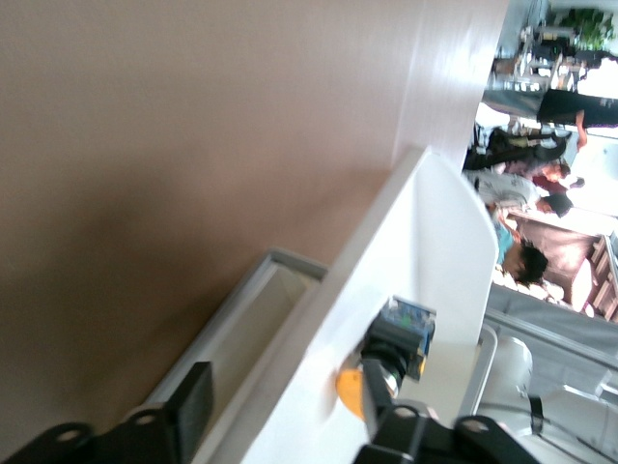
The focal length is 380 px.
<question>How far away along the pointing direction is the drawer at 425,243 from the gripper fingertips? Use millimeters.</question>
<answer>134</answer>
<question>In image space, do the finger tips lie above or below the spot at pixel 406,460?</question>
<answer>above</answer>
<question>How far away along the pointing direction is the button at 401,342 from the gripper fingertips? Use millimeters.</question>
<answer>75</answer>
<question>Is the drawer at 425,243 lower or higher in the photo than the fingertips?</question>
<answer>higher</answer>
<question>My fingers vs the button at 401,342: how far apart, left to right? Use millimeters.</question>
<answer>right by 67</answer>
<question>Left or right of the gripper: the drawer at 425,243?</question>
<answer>right</answer>
